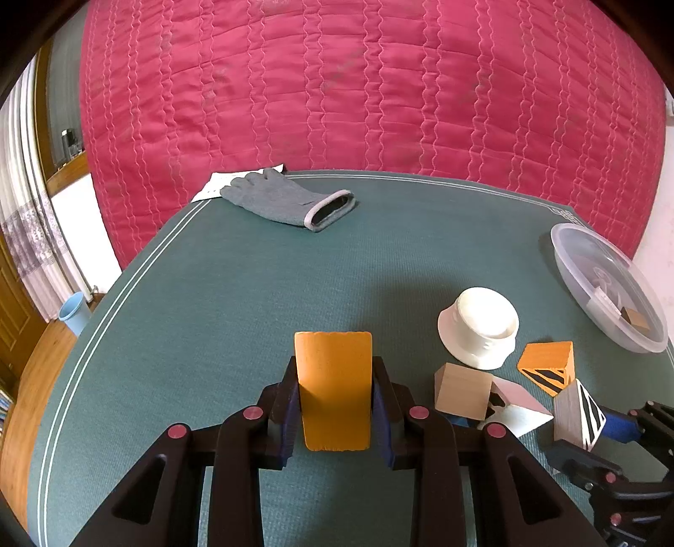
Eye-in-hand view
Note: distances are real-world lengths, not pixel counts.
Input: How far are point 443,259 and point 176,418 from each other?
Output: roughly 25.5 centimeters
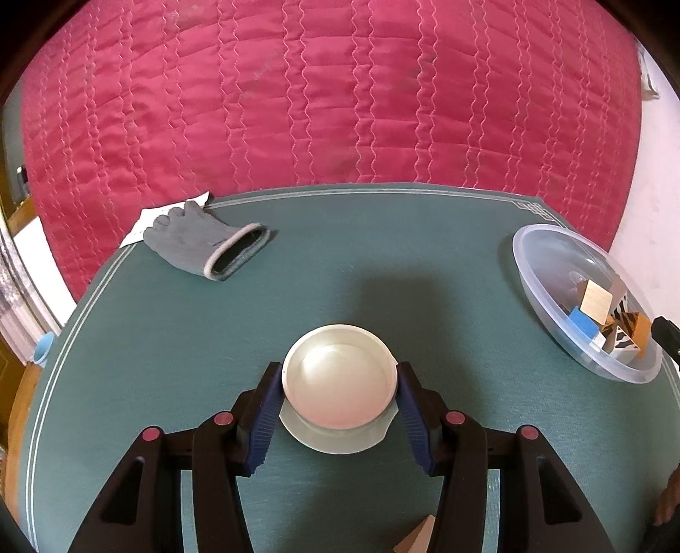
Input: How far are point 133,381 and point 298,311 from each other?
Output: roughly 14.7 centimeters
